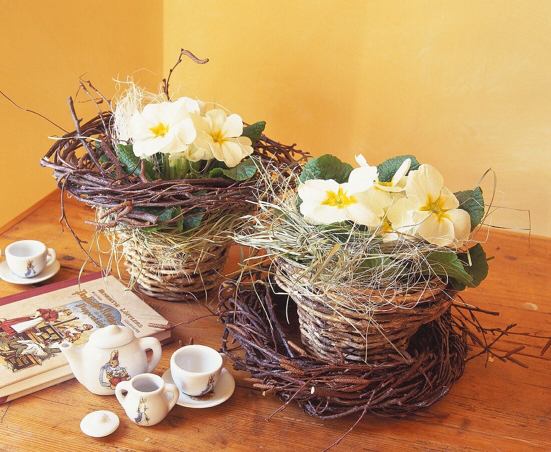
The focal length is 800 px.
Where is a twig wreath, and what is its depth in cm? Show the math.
Location: (164, 181)
Edge pixels: (69, 109), (232, 230)
Size in the image = √((232 − 69)² + (230 − 109)²) = 203 px
Physical size ≈ 20.6 cm
Distance = focal length × physical size ÷ size in the image = 800 × 20.6 ÷ 203 = 81.2 cm
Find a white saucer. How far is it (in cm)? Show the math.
Location: (212, 396)
Edge pixels: (165, 382), (235, 388)
Size in the image = √((235 − 165)² + (388 − 382)²) = 70 px
Physical size ≈ 6.3 cm
Distance = focal length × physical size ÷ size in the image = 800 × 6.3 ÷ 70 = 72.0 cm
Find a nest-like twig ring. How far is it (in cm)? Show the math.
Location: (341, 375)
Edge pixels: (222, 338), (452, 384)
Size in the image = √((452 − 222)² + (384 − 338)²) = 235 px
Physical size ≈ 20.9 cm
Distance = focal length × physical size ÷ size in the image = 800 × 20.9 ÷ 235 = 71.1 cm
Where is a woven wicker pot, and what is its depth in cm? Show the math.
Location: (357, 325)
Edge pixels: (298, 313), (440, 315)
Size in the image = √((440 − 298)² + (315 − 313)²) = 142 px
Physical size ≈ 12.4 cm
Distance = focal length × physical size ÷ size in the image = 800 × 12.4 ÷ 142 = 69.9 cm
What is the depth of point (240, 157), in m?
0.815
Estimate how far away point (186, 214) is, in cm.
78.7
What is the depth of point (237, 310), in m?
0.779
